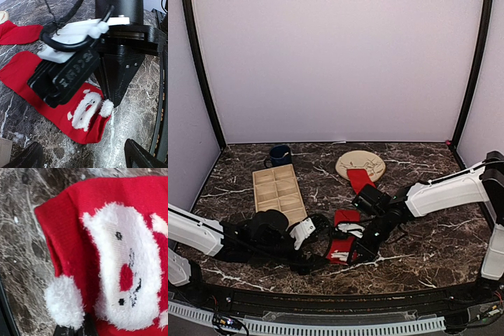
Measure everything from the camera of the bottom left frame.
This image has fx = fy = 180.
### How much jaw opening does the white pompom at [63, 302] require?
0.015 metres

